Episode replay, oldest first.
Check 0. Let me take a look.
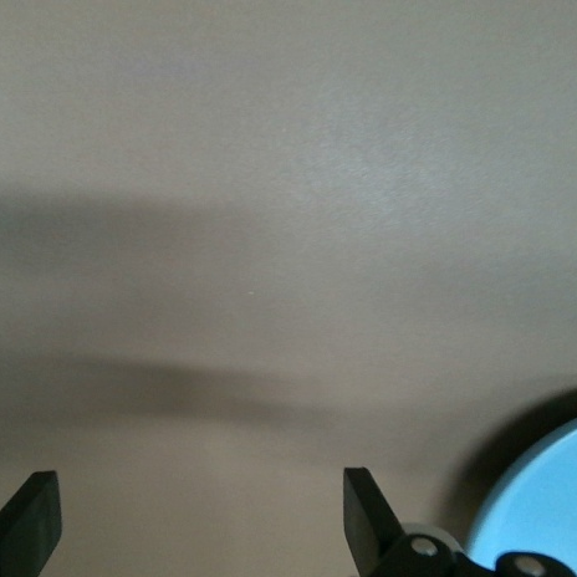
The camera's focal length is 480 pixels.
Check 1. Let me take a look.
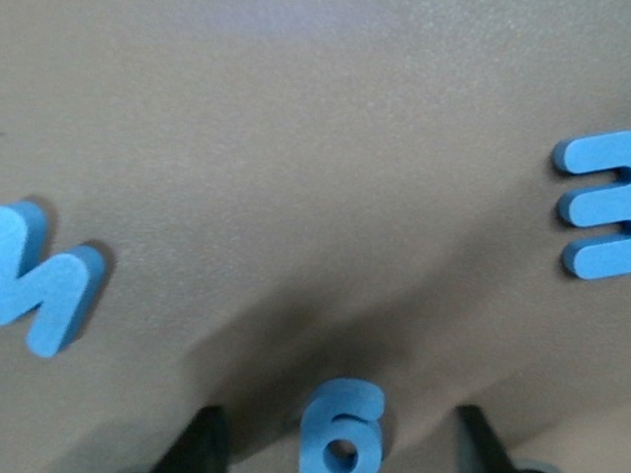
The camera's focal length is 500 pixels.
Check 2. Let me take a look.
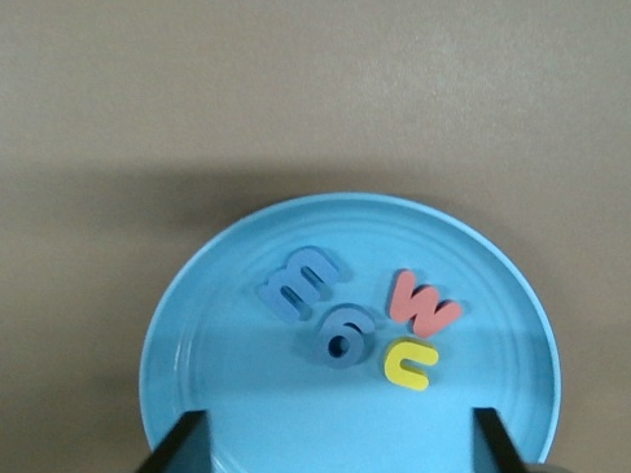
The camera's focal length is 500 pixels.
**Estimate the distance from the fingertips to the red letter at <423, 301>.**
The red letter at <423, 301> is located 89 mm from the end effector's fingertips.

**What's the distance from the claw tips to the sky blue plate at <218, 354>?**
The sky blue plate at <218, 354> lies roughly 104 mm from the fingertips.

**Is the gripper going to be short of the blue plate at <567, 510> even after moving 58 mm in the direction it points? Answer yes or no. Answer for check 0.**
yes

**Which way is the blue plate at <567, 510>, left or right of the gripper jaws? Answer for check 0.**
The blue plate at <567, 510> lies to the gripper's right.

